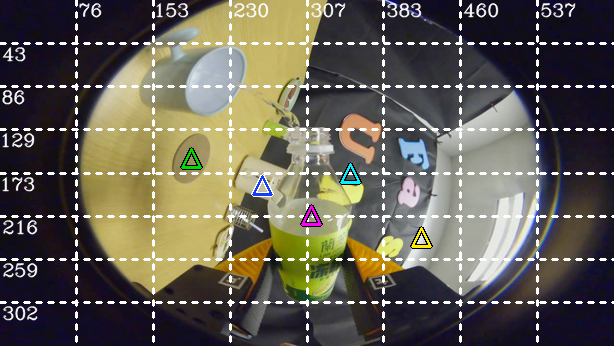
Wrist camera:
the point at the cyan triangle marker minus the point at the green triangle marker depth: 63 cm
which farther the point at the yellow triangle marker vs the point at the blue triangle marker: the point at the yellow triangle marker
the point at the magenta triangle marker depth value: 9 cm
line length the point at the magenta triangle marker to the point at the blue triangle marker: 46 cm
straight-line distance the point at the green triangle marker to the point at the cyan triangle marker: 81 cm
